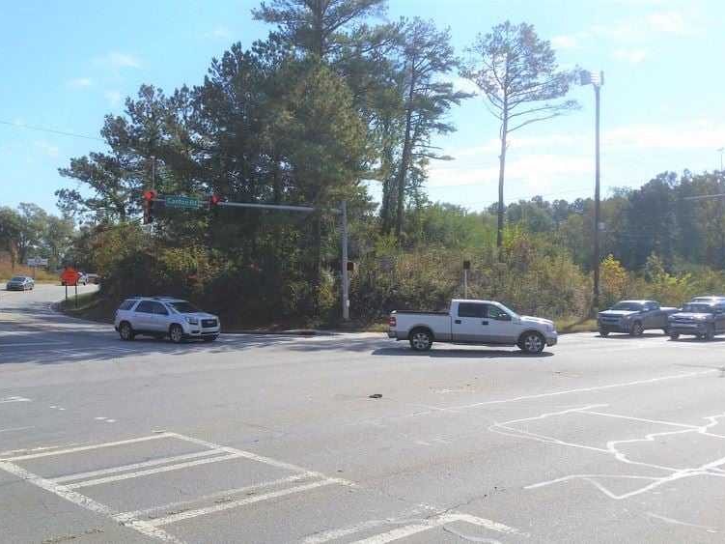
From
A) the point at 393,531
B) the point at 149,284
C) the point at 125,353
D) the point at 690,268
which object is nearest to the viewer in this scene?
the point at 393,531

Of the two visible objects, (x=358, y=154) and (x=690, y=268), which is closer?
(x=358, y=154)

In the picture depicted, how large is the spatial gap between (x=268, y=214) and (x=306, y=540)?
32.8 meters

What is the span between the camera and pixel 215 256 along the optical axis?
139ft

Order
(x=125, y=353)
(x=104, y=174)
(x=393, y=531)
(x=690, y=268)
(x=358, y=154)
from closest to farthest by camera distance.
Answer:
(x=393, y=531) → (x=125, y=353) → (x=358, y=154) → (x=104, y=174) → (x=690, y=268)

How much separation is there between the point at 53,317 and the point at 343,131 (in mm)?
23100

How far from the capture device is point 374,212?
42.6 metres

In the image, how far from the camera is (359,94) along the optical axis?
4365 cm

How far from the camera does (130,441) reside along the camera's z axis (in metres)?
8.98

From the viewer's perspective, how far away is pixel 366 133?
37.1 m

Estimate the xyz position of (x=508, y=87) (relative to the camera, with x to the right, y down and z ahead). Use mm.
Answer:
(10043, -12744, 50077)

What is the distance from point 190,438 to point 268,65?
110 ft

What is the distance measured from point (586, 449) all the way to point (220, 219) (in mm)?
33728

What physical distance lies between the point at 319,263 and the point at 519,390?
26221 mm

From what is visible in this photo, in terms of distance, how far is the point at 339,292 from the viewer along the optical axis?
130ft

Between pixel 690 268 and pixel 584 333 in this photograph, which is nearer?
pixel 584 333

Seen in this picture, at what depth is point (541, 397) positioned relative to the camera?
13.4 meters

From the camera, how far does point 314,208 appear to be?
3330 cm

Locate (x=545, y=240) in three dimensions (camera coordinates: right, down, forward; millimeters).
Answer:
(14477, -2525, 57513)

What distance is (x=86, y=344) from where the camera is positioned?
25838mm

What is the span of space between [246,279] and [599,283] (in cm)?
2261

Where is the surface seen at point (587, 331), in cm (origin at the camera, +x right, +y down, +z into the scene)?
(1173, 313, 3812)

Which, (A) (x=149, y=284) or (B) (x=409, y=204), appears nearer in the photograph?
(A) (x=149, y=284)
